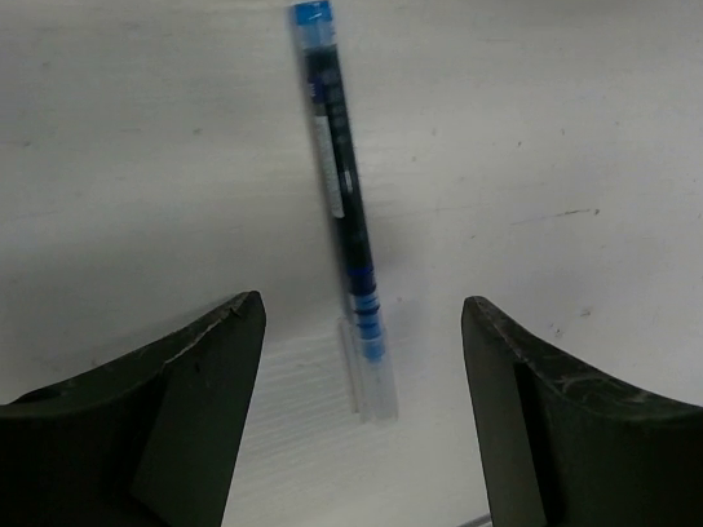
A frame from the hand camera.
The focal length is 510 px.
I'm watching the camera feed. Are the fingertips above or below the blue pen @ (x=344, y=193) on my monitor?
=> In the camera image, the fingertips are below the blue pen @ (x=344, y=193).
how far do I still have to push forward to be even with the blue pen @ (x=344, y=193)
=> Around 2.4 centimeters to go.
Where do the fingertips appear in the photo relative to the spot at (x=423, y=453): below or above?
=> The fingertips appear above the spot at (x=423, y=453) in the photo.
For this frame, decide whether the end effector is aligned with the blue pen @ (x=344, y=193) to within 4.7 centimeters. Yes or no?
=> yes
